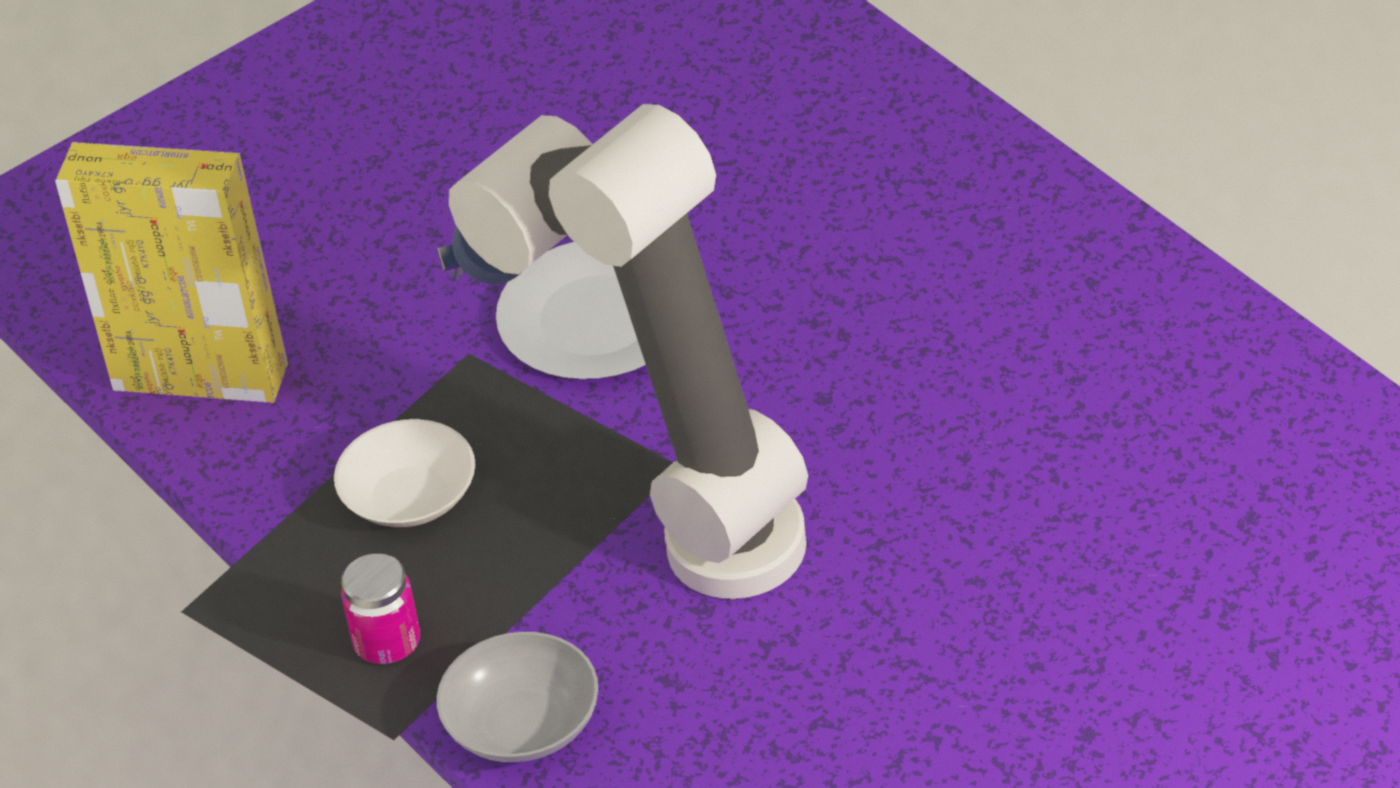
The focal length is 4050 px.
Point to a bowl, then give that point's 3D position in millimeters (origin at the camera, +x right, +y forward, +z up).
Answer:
(404,472), at (-293, 4017, -78)

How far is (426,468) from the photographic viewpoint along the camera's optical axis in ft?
13.181

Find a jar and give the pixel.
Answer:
[379, 608]

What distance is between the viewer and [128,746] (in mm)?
4955

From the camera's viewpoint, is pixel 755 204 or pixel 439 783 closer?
pixel 755 204

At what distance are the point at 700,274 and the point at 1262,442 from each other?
0.627 metres

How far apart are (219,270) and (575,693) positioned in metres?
0.571

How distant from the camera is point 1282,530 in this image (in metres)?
3.865

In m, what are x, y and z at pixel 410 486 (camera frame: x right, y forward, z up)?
(-0.286, 4.003, -0.091)

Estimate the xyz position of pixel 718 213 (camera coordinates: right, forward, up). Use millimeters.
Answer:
(19, 4245, 189)

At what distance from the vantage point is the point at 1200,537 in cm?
386.8

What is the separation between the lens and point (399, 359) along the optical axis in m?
4.136

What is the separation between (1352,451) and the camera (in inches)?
154.65

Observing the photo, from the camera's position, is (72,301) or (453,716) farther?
(72,301)

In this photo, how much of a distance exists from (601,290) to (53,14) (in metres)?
2.025

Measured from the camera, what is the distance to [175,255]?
3977 millimetres

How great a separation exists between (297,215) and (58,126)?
5.140 ft

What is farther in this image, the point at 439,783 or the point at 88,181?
the point at 439,783

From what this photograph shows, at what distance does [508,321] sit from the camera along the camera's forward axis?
13.585 feet
